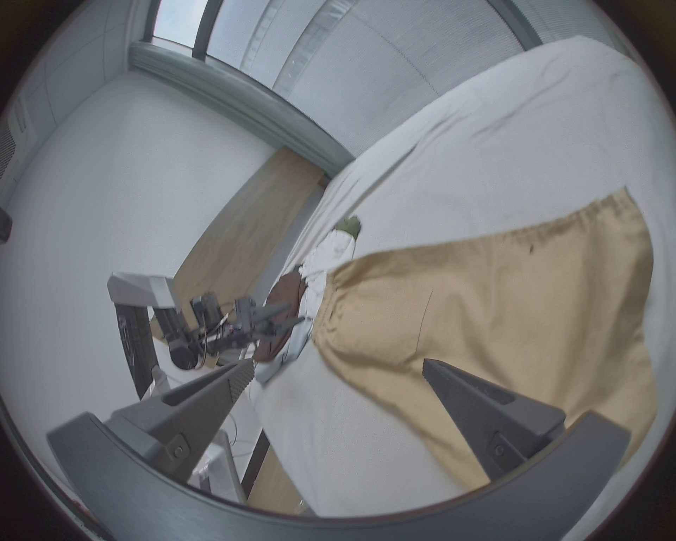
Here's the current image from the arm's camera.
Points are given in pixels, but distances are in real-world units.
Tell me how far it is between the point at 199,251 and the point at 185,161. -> Roughly 65.2 centimetres.
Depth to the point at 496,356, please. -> Roughly 12.5 centimetres.
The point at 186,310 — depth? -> Roughly 73.8 centimetres.
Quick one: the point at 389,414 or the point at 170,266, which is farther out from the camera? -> The point at 170,266.
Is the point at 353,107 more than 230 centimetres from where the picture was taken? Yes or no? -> No.
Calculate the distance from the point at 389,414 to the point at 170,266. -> Roughly 111.6 centimetres.
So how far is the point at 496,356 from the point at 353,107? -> Roughly 140.0 centimetres.
